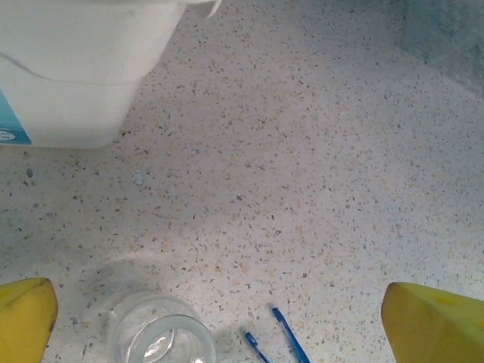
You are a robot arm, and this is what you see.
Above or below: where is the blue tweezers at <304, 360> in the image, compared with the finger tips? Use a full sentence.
In the image, the blue tweezers at <304, 360> is below the finger tips.
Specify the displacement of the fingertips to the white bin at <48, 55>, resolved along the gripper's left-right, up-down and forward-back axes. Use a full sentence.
My fingers reach the white bin at <48, 55> once I move 2.0 inches to the left, 2.4 inches up and 1.3 inches forward.
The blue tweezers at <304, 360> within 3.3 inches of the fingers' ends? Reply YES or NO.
NO
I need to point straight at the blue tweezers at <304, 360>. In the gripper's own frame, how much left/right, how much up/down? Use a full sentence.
The gripper should go 2.3 inches to the right and 5.2 inches down.
